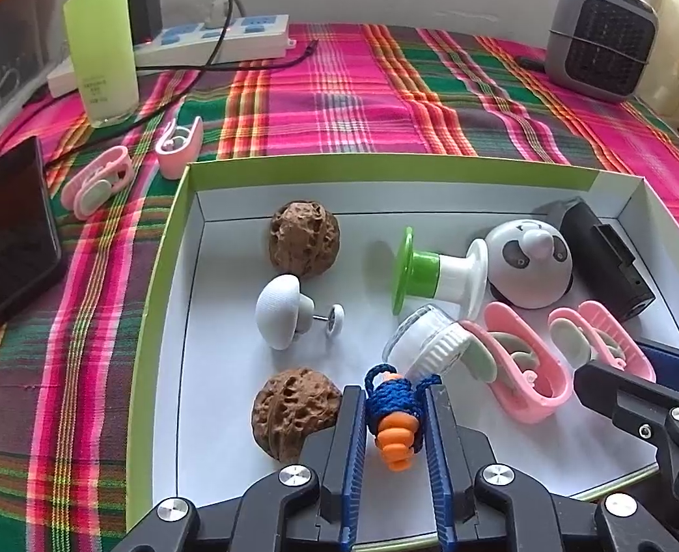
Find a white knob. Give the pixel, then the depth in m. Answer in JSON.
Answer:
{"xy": [280, 309], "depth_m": 0.130}

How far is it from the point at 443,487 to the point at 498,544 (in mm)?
17

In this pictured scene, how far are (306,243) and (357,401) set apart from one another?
6.4 centimetres

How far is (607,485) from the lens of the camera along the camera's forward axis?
0.106 m

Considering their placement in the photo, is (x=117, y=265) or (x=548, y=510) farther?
(x=117, y=265)

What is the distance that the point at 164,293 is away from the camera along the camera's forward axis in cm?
12.8

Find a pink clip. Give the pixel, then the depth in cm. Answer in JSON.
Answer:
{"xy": [588, 328], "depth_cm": 12.7}

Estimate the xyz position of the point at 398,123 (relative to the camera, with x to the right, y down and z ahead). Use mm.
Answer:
(37, -102, 250)

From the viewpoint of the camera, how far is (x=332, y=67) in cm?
31.5

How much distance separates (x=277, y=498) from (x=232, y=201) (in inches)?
5.35

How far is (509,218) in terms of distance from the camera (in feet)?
0.618

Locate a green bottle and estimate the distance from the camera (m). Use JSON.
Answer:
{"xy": [100, 43], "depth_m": 0.208}

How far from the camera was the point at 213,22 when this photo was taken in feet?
1.050

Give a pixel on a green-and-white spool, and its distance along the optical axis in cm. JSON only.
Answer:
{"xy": [439, 270], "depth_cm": 14.0}

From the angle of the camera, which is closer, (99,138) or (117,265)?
(117,265)

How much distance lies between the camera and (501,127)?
0.835ft

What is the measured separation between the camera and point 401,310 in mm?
156

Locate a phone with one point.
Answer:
(5, 243)

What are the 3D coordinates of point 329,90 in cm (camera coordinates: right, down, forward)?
(-1.1, -14.0, 28.1)

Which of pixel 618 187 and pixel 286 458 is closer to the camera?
pixel 286 458

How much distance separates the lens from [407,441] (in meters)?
0.104

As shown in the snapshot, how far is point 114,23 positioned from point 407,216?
0.244 m
